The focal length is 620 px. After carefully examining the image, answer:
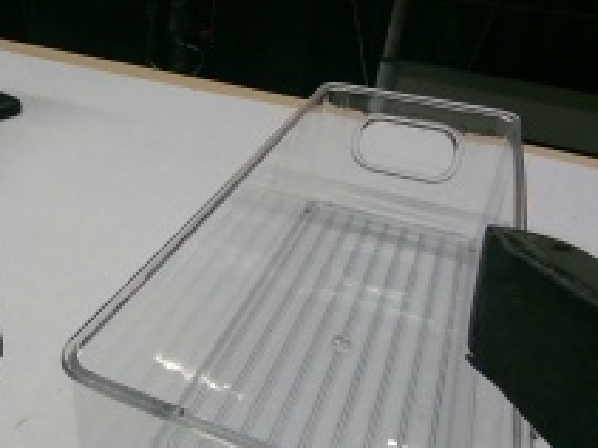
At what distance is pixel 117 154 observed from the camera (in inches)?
15.91

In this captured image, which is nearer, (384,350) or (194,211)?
(384,350)

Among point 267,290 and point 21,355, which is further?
point 267,290

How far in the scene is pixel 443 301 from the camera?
1.003 feet

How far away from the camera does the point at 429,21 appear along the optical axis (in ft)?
6.098

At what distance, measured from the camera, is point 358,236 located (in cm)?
34.7

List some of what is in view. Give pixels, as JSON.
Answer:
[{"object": "clear plastic bin", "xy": [350, 304]}]

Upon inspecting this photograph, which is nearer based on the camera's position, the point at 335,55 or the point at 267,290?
the point at 267,290

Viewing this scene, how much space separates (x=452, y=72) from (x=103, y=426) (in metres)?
1.692

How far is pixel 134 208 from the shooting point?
1.126 ft

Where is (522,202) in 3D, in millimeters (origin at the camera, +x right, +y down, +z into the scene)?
(76, -7, 231)

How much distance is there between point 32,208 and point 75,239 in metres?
0.042

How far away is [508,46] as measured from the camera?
1861mm

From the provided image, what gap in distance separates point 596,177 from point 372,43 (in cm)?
153.8

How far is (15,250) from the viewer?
290mm

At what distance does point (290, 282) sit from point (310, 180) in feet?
0.270

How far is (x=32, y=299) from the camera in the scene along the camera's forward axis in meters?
0.259

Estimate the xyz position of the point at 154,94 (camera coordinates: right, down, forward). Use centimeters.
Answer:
(-12.5, -11.2, 52.1)
